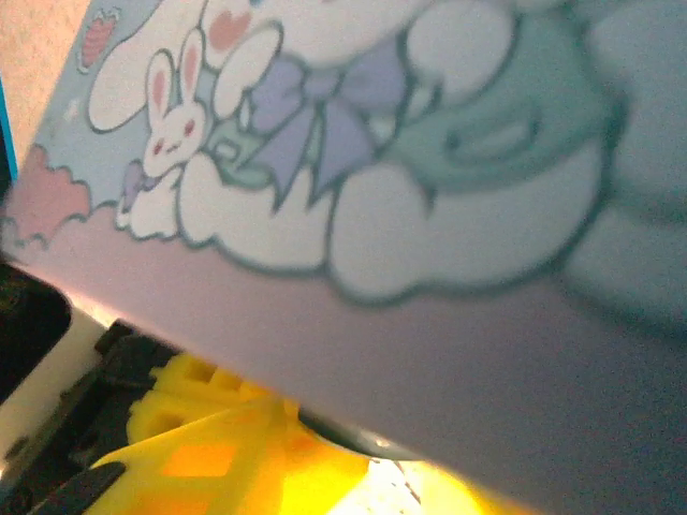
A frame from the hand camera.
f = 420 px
What is the distance between the camera and the spot at pixel (201, 449)?
a) 15.2 cm
b) 3.2 cm
c) 7.0 cm
d) 33.1 cm
c) 7.0 cm
I need to know: is the spot at pixel (174, 391) over 6 cm from the camera?
a) No
b) Yes
b) Yes
whats closer to the camera the spot at pixel (217, 410) or the spot at pixel (169, 444)
a) the spot at pixel (217, 410)
b) the spot at pixel (169, 444)
b) the spot at pixel (169, 444)
Please report the distance between the lens and the spot at pixel (52, 377).
a) 24.8 cm
b) 6.4 cm
c) 12.6 cm
d) 3.3 cm
c) 12.6 cm
Judge whether the spot at pixel (12, 383) lies more than 4.6 cm away from the camera.
a) Yes
b) No
a) Yes
Estimate the true distance between the spot at pixel (174, 391) and the spot at pixel (217, 410). I need it in centimeters.
1.6 cm
Not the pixel distance, the real one: how far is the spot at pixel (201, 449) from the spot at pixel (12, 383)?
a) 8.1 cm
b) 12.9 cm
c) 32.7 cm
d) 20.6 cm
a) 8.1 cm
Estimate how far from the lens the spot at pixel (147, 376) is.
a) 26.9 cm
b) 12.6 cm
c) 57.2 cm
b) 12.6 cm
